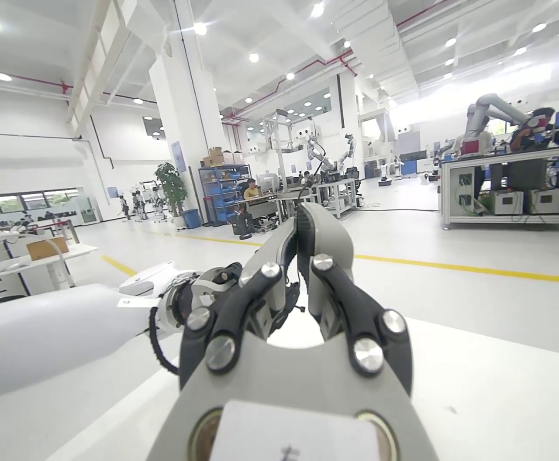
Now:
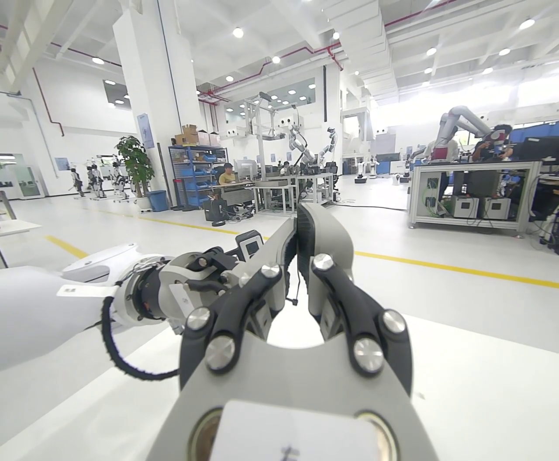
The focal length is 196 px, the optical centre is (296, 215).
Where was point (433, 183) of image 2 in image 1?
[465, 179]
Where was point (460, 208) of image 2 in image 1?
[501, 203]
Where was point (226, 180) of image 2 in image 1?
[250, 194]
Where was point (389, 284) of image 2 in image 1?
[424, 291]
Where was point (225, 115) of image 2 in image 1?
[246, 134]
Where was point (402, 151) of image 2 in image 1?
[429, 148]
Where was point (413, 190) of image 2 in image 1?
[444, 189]
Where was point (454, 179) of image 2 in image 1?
[491, 172]
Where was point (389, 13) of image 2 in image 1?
[401, 12]
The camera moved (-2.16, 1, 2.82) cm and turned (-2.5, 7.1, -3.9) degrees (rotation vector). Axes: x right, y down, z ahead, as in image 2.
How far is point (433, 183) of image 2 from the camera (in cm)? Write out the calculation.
Same point in image 1: (465, 179)
Lens distortion: small
With the camera's turn undone = (465, 179) rotated by (2.5, -7.1, 3.9) degrees = (430, 184)
Shift in x = 430 - 433 = -3 px, too small to triangulate
Depth ≈ 270.7 cm
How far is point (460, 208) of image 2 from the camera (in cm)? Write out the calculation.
Same point in image 1: (501, 203)
Lens distortion: small
With the camera's turn undone = (501, 203) rotated by (2.5, -7.1, 3.9) degrees = (457, 208)
Shift in x = 457 - 460 = -3 px, too small to triangulate
Depth ≈ 259.8 cm
